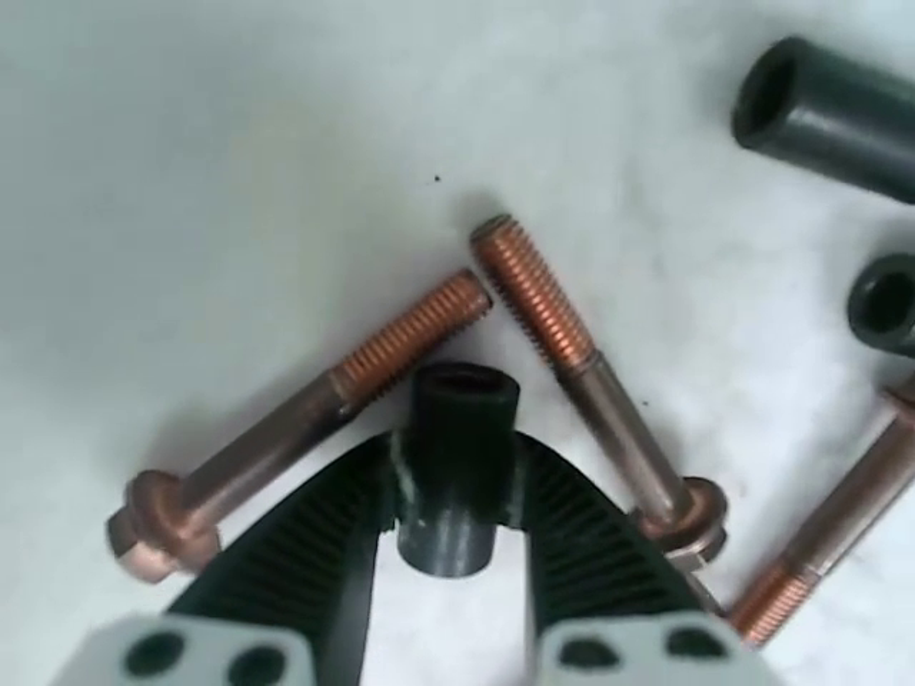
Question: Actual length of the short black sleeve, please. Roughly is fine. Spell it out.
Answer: Four centimetres

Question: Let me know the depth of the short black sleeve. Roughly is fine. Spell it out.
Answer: Eleven centimetres

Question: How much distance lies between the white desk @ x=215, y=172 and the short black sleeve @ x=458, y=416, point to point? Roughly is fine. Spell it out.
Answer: Seven centimetres

